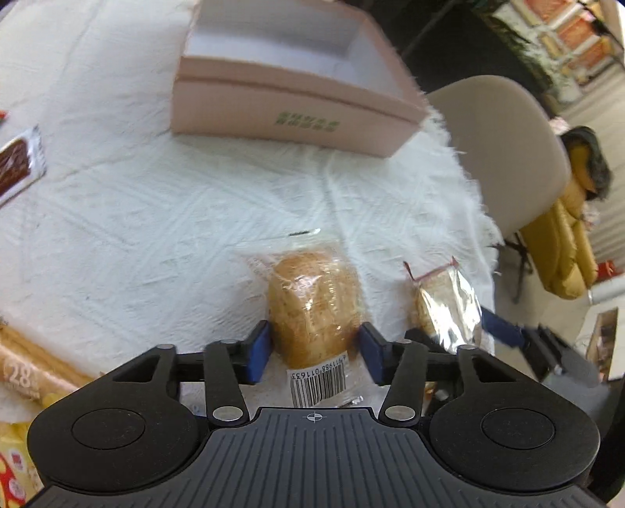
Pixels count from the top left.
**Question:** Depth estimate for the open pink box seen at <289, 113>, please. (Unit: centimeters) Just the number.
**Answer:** 20.0

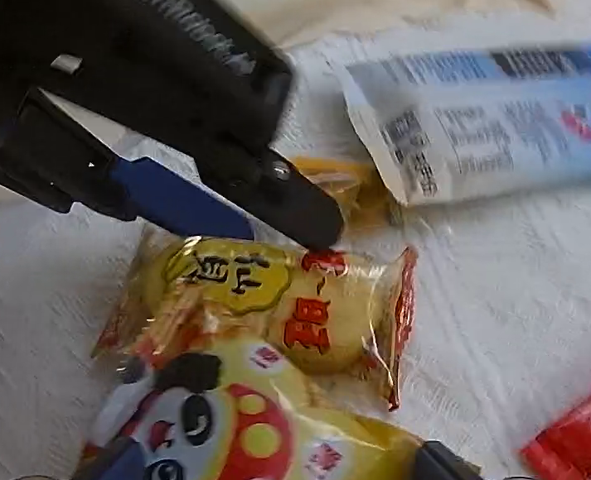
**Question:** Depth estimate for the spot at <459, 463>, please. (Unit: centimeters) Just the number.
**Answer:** 11.2

